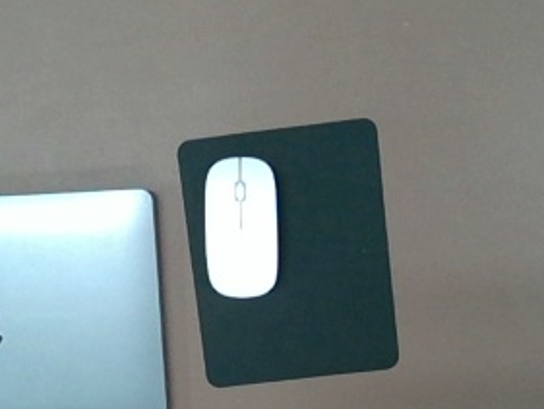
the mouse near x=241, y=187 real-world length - 114 mm
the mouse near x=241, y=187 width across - 57 mm
